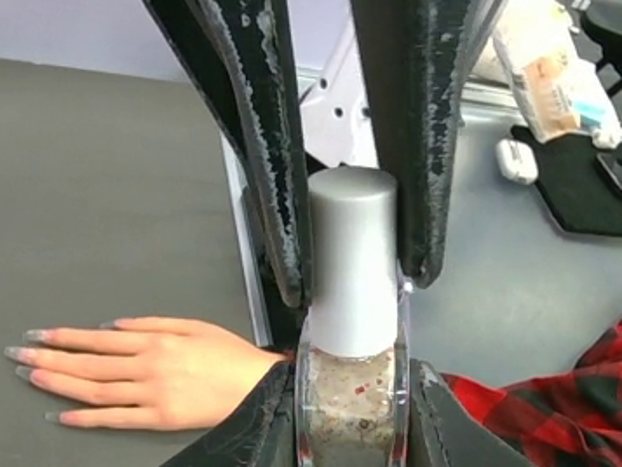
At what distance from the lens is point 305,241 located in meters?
0.109

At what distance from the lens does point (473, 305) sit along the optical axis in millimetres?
637

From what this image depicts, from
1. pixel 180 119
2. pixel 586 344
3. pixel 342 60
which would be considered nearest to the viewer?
pixel 342 60

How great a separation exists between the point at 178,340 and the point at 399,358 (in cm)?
38.4

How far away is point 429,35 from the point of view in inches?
3.82

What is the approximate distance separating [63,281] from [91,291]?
2.2cm

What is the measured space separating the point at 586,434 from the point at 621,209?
37.2 cm

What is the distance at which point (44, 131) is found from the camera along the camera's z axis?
2.087ft

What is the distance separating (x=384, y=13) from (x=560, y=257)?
0.673 m

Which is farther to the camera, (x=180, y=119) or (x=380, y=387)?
(x=180, y=119)

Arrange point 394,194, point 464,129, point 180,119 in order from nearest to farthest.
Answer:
point 394,194, point 180,119, point 464,129

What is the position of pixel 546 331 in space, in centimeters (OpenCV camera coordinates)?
(22.7, 9.5, 64.0)

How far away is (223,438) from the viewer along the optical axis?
0.326 ft

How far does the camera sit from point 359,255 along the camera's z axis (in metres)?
0.109

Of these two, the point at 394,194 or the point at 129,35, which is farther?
the point at 129,35

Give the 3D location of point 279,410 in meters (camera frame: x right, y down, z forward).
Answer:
(-0.005, 0.030, 0.113)

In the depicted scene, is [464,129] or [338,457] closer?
[338,457]

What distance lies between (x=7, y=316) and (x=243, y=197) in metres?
0.237

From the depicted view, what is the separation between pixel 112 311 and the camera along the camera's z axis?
525 millimetres

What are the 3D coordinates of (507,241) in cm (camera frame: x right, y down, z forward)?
(21.0, 0.9, 71.5)

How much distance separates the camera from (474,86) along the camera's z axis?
0.880 meters

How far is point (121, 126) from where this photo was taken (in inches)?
26.39

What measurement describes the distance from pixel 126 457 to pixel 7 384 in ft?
0.311
